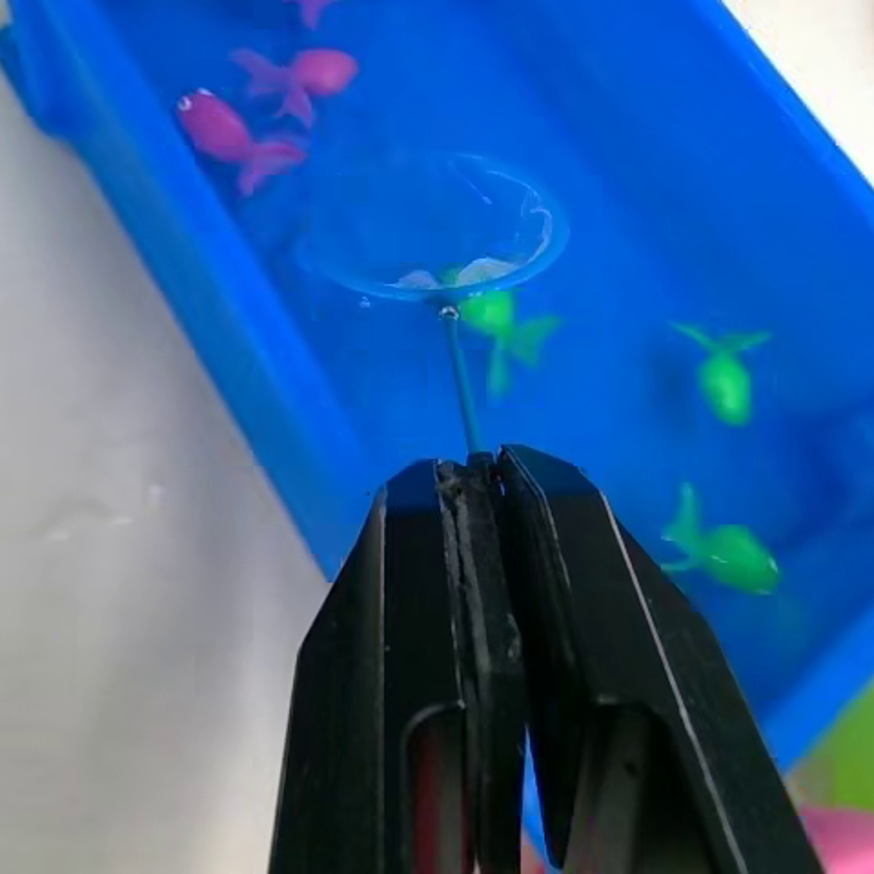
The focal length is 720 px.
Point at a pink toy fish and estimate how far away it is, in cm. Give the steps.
Position in the image: (219, 135)
Edge pixels: (176, 112), (275, 173)
Span in pixels = √((275 - 176)² + (173 - 112)²) = 116 px
True span ≈ 3.6 cm
Depth = focal length · true span / span in pixels = 720 · 3.6 / 116 = 22.3 cm
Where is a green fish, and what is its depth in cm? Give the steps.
Position in the image: (725, 550)
Edge pixels: (671, 526), (769, 551)
Span in pixels = √((769 - 671)² + (551 - 526)²) = 101 px
True span ≈ 3.3 cm
Depth = focal length · true span / span in pixels = 720 · 3.3 / 101 = 23.5 cm
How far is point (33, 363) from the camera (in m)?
0.203
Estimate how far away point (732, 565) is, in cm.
21.6
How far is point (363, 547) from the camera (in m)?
0.071
